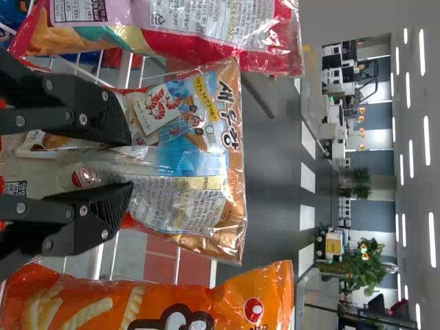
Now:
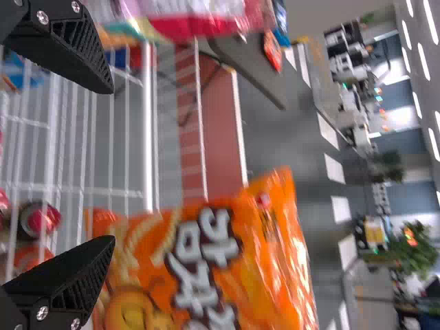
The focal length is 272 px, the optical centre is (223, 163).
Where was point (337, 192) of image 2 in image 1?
[306, 201]
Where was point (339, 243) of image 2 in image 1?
[300, 251]
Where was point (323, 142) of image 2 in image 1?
[302, 150]
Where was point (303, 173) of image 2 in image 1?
[277, 178]
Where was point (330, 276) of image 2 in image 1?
hidden
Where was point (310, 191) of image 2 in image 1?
[281, 197]
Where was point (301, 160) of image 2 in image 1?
[278, 165]
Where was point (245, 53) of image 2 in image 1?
hidden
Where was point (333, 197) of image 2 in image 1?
[301, 205]
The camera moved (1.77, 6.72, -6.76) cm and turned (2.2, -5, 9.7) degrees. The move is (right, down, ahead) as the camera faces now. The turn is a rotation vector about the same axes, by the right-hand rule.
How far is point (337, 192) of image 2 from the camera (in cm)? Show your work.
Match in image 1: (306, 201)
Lens distortion: small
Without the rotation = (306, 201) rotated by (-2.2, 5, -9.7) degrees = (340, 196)
Disparity in y = 196 − 192 = 4 px, too small to triangulate
Estimated depth ≈ 578.1 cm
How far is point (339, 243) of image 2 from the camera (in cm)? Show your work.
Match in image 1: (300, 251)
Lens distortion: small
Without the rotation = (300, 251) rotated by (-2.2, 5, -9.7) degrees = (343, 249)
Disparity in y = 249 − 243 = 6 px, too small to triangulate
Estimated depth ≈ 526.9 cm
